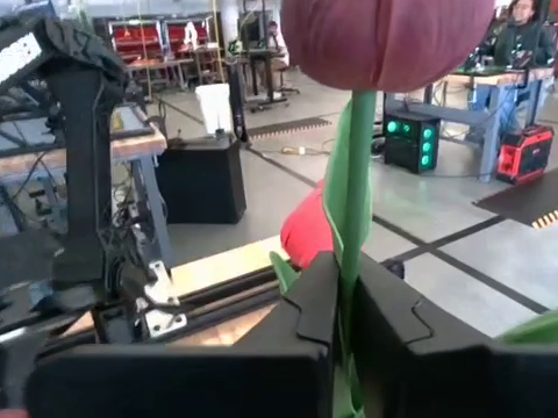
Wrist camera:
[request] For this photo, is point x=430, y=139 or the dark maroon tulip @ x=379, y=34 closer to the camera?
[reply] dark maroon tulip @ x=379, y=34
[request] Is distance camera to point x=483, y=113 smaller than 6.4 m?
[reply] yes
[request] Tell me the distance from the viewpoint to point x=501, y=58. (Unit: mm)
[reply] 2965
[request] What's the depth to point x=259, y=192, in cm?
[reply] 313.6
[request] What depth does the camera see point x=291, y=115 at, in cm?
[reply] 537.8
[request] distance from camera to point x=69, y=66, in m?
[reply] 0.448
